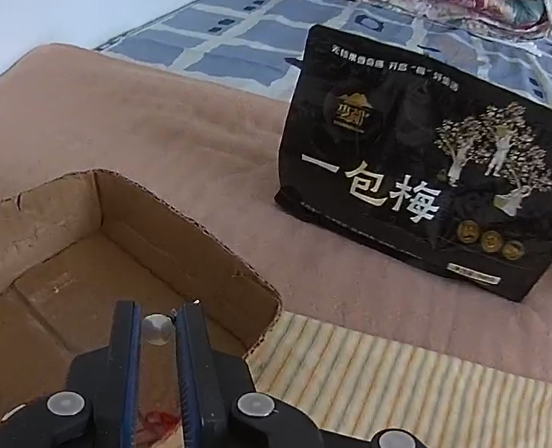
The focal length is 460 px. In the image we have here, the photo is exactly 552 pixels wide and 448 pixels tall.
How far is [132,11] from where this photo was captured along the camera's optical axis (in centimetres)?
70.7

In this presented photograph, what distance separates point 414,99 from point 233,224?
0.169 m

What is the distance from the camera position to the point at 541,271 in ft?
1.044

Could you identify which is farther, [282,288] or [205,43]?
[205,43]

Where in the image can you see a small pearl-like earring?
(156, 329)

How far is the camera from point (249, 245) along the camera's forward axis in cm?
35.3

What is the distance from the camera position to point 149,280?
0.302m

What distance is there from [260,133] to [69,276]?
25.0 cm

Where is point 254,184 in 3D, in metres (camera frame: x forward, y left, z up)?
(0.408, 0.018, 0.035)

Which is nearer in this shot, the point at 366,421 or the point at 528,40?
the point at 366,421

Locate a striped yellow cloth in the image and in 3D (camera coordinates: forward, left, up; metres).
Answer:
[409, 408], at (0.267, -0.089, -0.113)

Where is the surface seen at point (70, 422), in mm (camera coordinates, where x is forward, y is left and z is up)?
(70, 34, -36)

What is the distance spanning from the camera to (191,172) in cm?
40.7

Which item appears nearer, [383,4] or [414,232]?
[414,232]

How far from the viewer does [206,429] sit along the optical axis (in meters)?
0.078

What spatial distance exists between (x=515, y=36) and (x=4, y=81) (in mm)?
1027

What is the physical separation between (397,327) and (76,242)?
0.238 meters

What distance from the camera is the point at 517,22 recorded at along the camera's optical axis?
87.5 centimetres

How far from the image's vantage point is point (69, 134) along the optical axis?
42.5 centimetres
